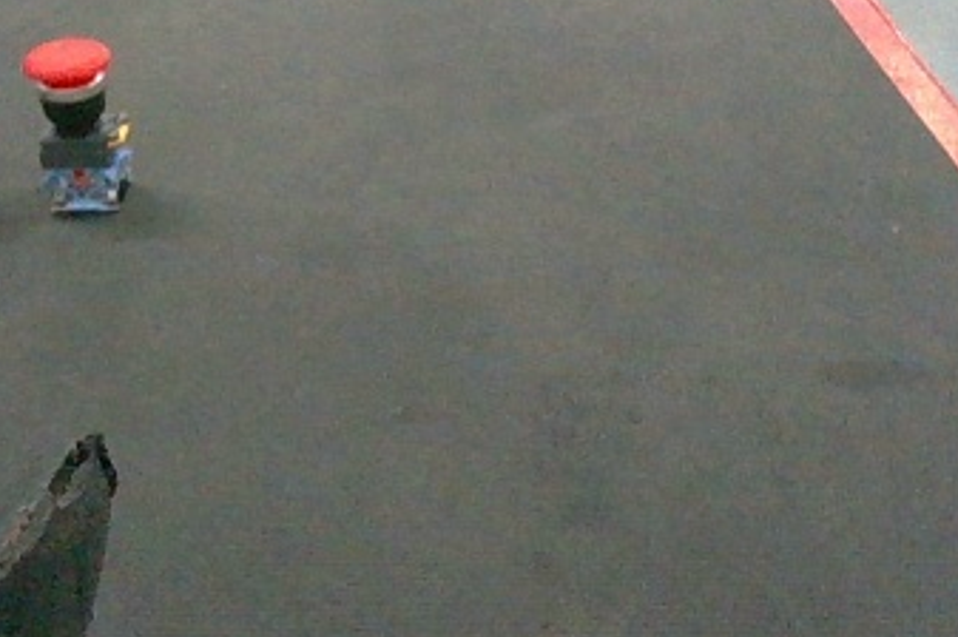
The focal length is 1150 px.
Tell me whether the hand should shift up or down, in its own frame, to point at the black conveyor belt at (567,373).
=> down
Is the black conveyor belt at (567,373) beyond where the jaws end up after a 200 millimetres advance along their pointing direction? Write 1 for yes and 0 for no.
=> 1
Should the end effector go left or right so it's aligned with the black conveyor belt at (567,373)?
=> right
